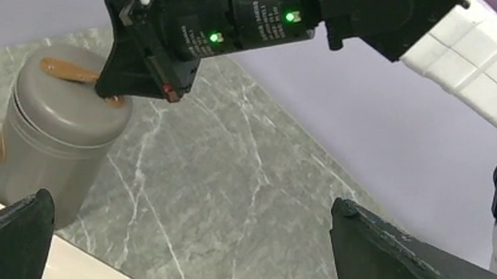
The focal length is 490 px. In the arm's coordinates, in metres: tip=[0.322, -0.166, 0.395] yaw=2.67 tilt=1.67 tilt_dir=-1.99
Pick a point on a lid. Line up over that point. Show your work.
Lid: pixel (67, 109)
Going straight down, the gripper lands: below the picture
Gap right in the picture ≈ -0.047 m
Gap up in the picture ≈ 0.235 m
Picture right, in the arm's axes = (cos(yaw), sin(yaw)) = (cos(2.67), sin(2.67)) = (-0.891, 0.454)
Picture up, in the arm's axes = (-sin(yaw), cos(yaw)) = (-0.454, -0.891)
Move = gap right × picture right + gap up × picture up = -0.047 × (-0.891, 0.454) + 0.235 × (-0.454, -0.891) = (-0.065, -0.231) m
Target = tip + move = (0.322, -0.166) + (-0.065, -0.231) = (0.257, -0.397) m
Distance to move = √((-0.065)² + (-0.231)²) = 0.240 m
Already lined up (within 0.02 m)? 0.240 ≥ 0.02, so no
